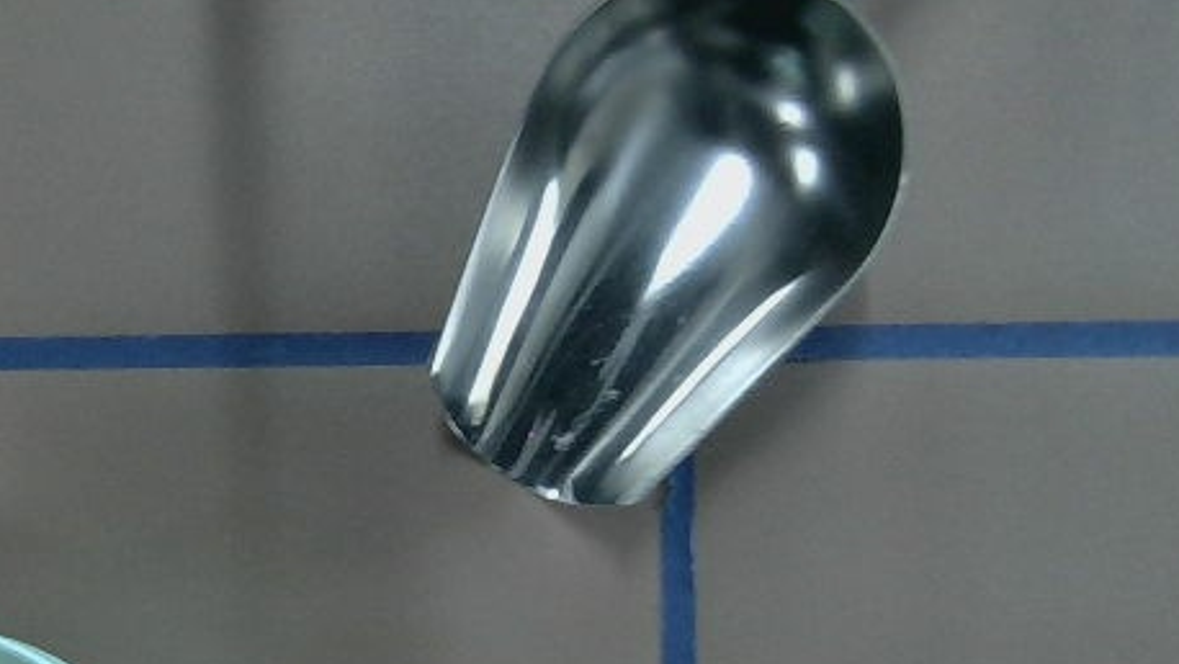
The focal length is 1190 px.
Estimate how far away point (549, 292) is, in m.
0.331
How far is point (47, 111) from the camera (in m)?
0.363
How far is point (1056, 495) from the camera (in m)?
0.339
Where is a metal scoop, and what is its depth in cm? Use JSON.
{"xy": [696, 191], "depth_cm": 32.4}
